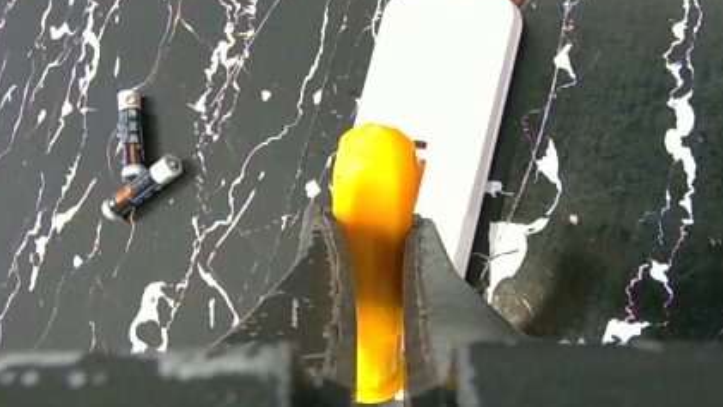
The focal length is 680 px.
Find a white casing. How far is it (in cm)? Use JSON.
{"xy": [447, 40], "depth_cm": 21.9}
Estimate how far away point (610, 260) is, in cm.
19.3
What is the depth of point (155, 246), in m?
0.288
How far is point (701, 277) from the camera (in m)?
0.181
